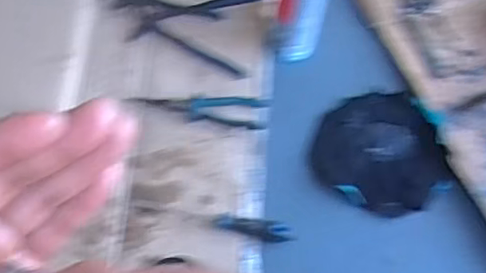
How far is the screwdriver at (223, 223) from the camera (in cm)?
81.2
